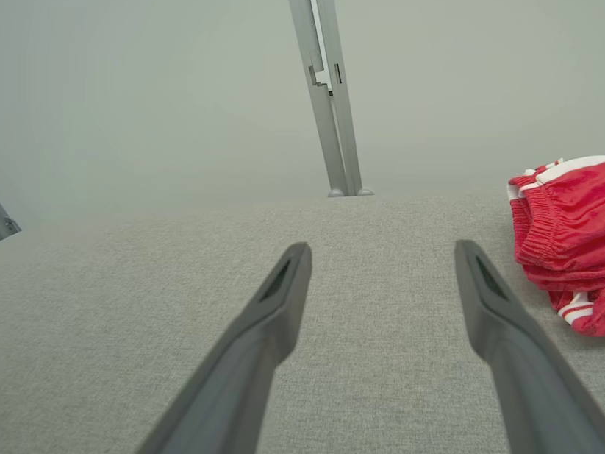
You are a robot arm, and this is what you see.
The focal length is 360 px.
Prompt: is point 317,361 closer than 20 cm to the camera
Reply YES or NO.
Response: NO

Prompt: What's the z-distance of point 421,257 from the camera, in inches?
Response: around 13.2 in

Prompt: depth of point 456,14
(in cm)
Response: around 56.9 cm

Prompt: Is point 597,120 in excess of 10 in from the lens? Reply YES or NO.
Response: YES

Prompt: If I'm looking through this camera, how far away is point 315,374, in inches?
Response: around 10.2 in

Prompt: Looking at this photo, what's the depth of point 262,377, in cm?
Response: around 7.5 cm

